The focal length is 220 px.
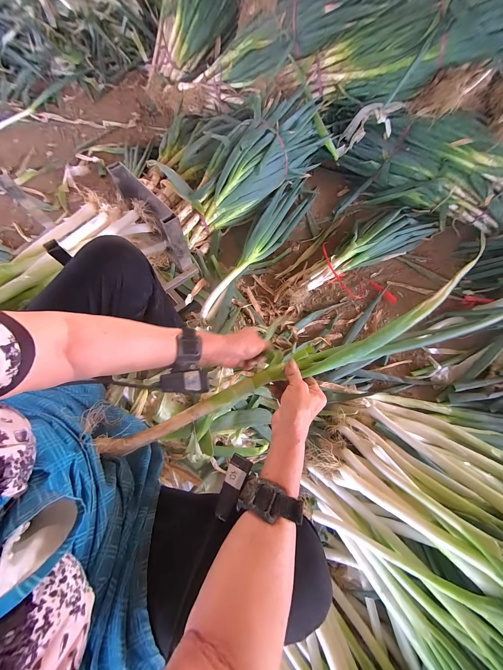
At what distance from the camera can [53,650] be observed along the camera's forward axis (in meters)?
0.155

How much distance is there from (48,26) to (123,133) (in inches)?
34.49

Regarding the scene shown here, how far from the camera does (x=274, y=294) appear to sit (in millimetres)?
878

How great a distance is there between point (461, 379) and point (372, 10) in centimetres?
137.5

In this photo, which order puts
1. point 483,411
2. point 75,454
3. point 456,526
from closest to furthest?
point 75,454 → point 456,526 → point 483,411

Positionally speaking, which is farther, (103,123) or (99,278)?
(103,123)

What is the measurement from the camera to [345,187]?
1.099 m

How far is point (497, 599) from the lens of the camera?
0.434 metres

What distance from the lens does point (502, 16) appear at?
688 mm

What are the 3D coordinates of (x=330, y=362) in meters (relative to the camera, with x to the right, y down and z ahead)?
(0.131, 0.045, 0.372)

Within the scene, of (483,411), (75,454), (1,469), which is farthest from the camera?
(483,411)

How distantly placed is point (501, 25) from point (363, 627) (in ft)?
5.802

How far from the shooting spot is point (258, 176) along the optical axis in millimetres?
874

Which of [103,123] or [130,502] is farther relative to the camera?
[103,123]

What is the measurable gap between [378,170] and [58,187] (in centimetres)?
148.2

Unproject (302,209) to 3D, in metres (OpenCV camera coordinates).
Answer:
(0.237, -0.585, 1.037)

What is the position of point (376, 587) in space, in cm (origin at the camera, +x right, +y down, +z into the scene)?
(29.2, 59.0, 52.1)

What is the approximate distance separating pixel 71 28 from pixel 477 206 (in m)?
2.424

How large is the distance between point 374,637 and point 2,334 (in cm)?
95.7

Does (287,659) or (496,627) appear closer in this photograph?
(496,627)

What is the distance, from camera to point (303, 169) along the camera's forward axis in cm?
104.2

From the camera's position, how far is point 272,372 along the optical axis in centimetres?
37.7

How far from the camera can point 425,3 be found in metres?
0.761
